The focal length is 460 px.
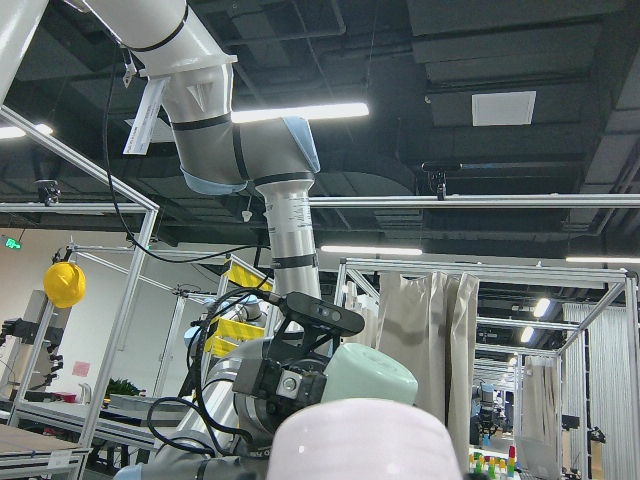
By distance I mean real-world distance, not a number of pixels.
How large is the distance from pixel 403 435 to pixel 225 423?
18.71 inches

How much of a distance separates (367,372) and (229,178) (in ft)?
1.89

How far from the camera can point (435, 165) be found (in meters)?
1.47

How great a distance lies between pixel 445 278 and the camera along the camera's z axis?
6.474 feet

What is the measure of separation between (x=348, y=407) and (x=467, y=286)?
1.82m

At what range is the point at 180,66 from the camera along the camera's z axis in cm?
75.1

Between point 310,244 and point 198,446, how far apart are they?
0.38 metres

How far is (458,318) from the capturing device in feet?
6.11

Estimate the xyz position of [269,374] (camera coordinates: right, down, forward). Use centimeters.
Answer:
(-4.9, 13.0, 44.1)

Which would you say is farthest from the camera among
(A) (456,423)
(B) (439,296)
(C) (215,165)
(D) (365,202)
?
(B) (439,296)

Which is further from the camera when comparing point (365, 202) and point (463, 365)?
point (463, 365)

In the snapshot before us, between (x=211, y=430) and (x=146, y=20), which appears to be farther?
(x=146, y=20)

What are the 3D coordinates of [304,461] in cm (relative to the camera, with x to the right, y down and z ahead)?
(-0.7, 8.9, 18.5)

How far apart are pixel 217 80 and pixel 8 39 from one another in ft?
1.13

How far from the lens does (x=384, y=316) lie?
2.05 metres

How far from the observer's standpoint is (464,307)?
1.87m

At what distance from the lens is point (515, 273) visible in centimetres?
194.8

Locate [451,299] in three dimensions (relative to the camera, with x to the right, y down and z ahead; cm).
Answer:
(54.2, 25.4, 192.6)

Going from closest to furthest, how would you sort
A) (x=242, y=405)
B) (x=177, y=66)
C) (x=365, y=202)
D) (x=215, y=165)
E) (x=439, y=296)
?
(x=242, y=405)
(x=177, y=66)
(x=215, y=165)
(x=365, y=202)
(x=439, y=296)

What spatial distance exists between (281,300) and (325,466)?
399mm

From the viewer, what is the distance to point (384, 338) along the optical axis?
201.2 cm

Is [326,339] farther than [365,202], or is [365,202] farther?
[365,202]

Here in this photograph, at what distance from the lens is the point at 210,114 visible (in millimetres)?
815
